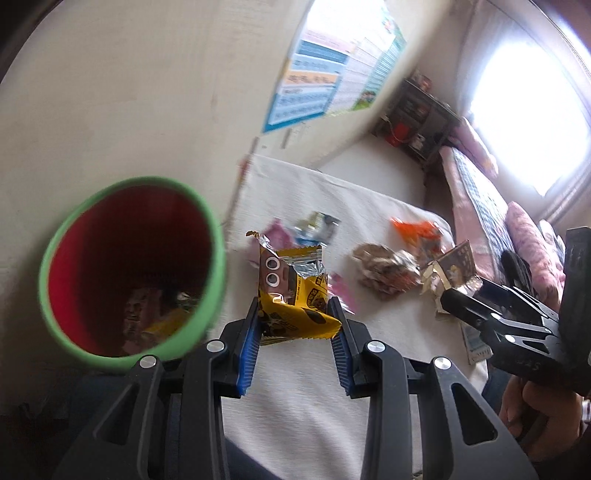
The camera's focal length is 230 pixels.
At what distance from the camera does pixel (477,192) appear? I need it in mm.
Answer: 865
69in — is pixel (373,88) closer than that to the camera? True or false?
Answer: true
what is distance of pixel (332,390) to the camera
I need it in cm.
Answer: 21.8
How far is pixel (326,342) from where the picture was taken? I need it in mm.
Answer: 250
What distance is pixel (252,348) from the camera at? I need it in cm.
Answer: 8.7
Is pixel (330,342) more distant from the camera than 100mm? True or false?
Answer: true
